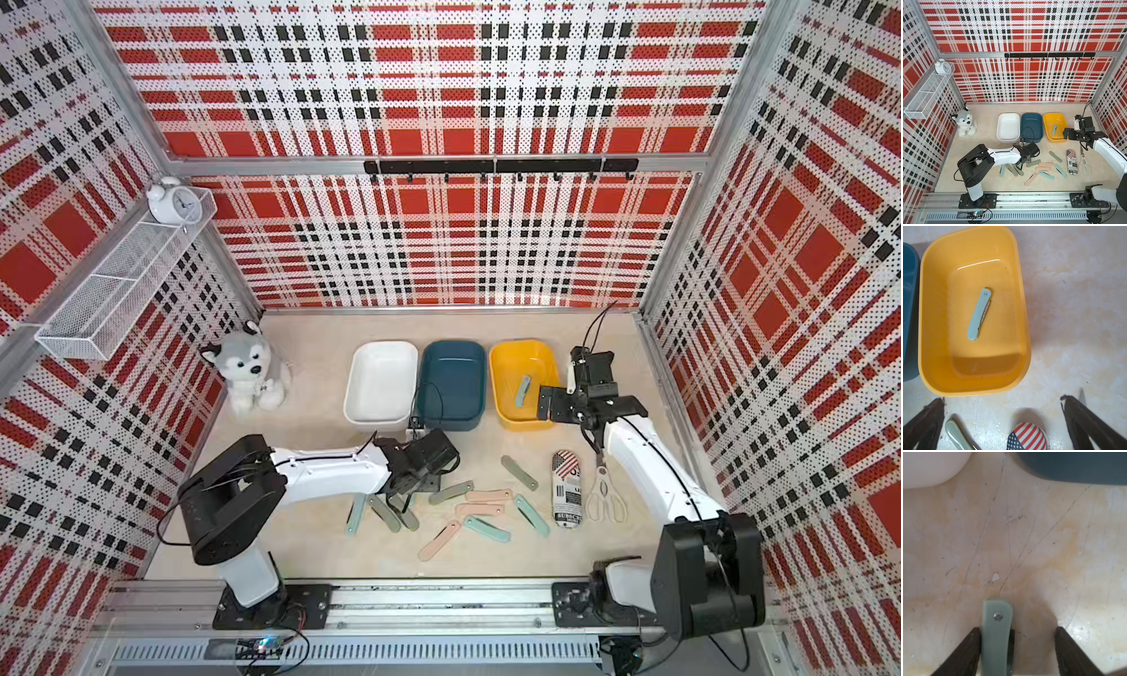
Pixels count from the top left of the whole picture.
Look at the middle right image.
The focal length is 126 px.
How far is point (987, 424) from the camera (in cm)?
21.9
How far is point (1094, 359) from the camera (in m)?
0.209
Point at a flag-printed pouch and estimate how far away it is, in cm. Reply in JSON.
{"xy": [1027, 436], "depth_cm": 18.0}
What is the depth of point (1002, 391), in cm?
16.0
